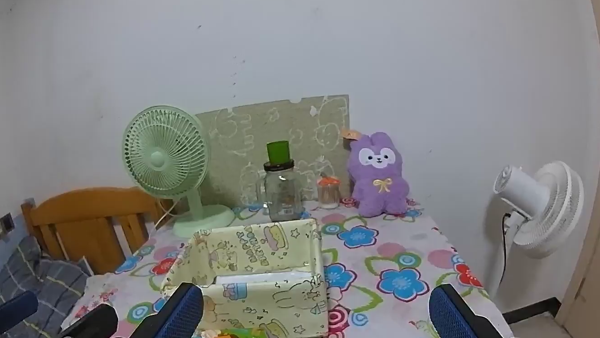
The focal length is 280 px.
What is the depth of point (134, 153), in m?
0.516
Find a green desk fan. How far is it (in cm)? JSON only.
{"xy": [165, 146], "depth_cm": 51.0}
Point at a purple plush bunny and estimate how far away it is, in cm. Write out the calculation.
Pixel: (374, 161)
Endpoints: (353, 179), (401, 170)
Size in pixels = √((401 - 353)² + (179 - 170)²) = 49 px
True size ≈ 12.1 cm
Depth = focal length · true size / size in pixels = 280 · 12.1 / 49 = 69.1 cm
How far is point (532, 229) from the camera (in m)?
0.586
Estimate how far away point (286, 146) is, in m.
0.618
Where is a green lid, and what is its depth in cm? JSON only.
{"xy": [278, 150], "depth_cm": 61.2}
